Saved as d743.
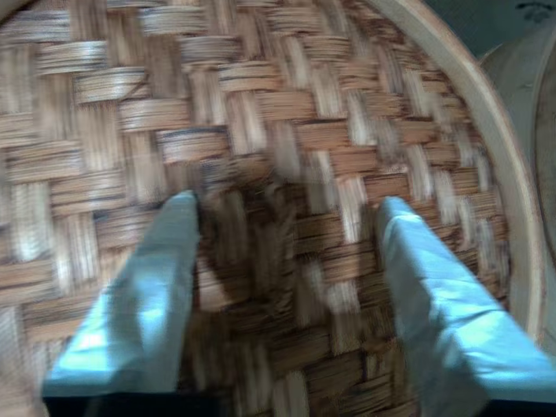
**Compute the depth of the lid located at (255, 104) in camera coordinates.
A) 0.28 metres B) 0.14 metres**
B

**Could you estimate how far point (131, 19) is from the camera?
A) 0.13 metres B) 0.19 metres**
A

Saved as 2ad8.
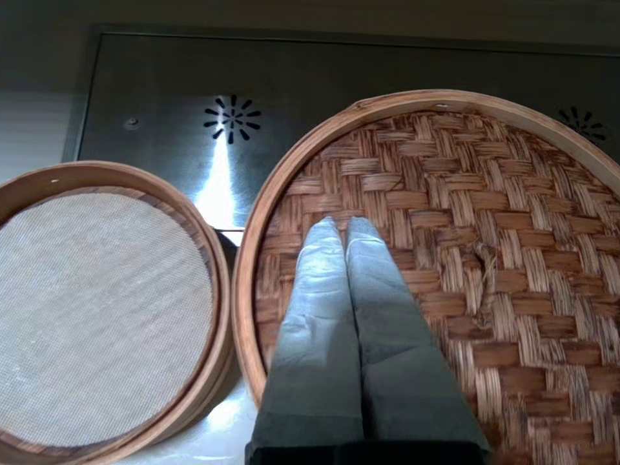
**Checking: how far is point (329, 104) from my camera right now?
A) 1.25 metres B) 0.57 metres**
B

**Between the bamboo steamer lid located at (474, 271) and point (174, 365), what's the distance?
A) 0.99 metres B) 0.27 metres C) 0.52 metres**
B

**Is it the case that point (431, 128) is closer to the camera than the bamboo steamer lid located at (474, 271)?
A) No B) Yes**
A

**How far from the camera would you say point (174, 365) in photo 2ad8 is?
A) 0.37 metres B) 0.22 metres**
A

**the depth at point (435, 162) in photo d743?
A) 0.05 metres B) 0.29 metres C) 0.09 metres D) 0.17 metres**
D

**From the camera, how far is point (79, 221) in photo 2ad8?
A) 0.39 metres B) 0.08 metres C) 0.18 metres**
A

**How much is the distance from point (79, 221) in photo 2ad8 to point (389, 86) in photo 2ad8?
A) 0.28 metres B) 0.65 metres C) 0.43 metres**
C

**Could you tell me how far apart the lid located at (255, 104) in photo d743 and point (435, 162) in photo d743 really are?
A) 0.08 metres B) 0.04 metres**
A

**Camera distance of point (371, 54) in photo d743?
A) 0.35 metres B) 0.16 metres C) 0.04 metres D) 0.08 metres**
B

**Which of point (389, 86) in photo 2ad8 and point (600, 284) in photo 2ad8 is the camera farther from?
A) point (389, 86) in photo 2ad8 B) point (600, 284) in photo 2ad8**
A

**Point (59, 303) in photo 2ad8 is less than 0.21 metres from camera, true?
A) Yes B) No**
B

